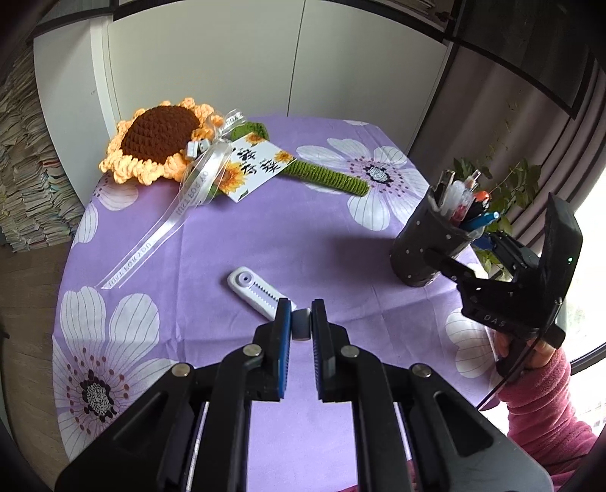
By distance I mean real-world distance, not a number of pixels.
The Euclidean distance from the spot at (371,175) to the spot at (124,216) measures 38 cm.
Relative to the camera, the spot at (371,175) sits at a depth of 36 cm.
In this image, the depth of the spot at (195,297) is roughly 20 cm.
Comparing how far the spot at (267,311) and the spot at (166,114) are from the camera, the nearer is the spot at (267,311).
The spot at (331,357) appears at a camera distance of 7 cm.
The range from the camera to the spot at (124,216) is 24 cm.
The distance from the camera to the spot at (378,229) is 29 cm.
